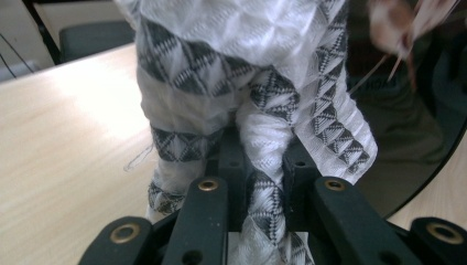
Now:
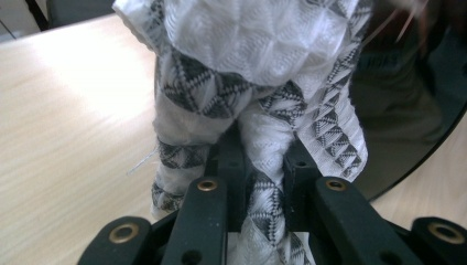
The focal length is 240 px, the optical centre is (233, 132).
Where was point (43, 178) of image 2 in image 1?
[55, 210]
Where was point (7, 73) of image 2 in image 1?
[23, 107]
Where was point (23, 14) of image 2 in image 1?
[37, 46]
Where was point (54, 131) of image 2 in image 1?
[66, 163]
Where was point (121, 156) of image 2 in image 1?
[130, 186]
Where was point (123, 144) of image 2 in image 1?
[132, 174]
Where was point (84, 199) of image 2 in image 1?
[94, 230]
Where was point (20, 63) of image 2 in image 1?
[35, 97]
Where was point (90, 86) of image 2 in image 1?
[100, 117]
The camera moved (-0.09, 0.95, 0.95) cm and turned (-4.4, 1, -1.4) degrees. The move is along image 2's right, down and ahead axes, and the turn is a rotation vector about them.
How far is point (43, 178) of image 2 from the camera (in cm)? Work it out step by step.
In image 1: (55, 210)
Lens distortion: small
Corrected for the turn = (55, 210) rotated by (4.4, -1, 1.4) degrees = (51, 187)
Parallax in y = 187 - 178 = 9 px, too small to triangulate
Estimated depth ~ 19.6 cm
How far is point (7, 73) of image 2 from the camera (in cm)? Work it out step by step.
In image 1: (23, 107)
Lens distortion: small
Corrected for the turn = (23, 107) rotated by (4.4, -1, 1.4) degrees = (14, 82)
Parallax in y = 82 - 73 = 9 px, too small to triangulate
Estimated depth ~ 28.5 cm
